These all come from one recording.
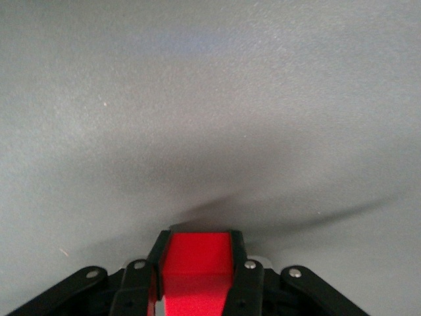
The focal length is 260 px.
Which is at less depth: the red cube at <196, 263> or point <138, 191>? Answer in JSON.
{"result": "red cube at <196, 263>"}
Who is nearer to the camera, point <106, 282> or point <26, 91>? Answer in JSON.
{"result": "point <106, 282>"}
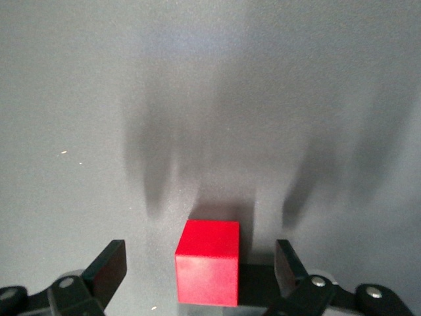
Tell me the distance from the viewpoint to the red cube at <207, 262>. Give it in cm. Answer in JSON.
{"result_cm": 13.1}
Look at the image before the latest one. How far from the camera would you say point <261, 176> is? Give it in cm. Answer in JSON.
{"result_cm": 14.2}
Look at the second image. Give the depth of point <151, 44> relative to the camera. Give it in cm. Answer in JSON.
{"result_cm": 13.4}
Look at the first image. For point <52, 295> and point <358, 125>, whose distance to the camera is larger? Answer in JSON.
{"result": "point <358, 125>"}
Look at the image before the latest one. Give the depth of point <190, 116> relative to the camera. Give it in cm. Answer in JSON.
{"result_cm": 13.5}
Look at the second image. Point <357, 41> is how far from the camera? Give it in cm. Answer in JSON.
{"result_cm": 12.5}
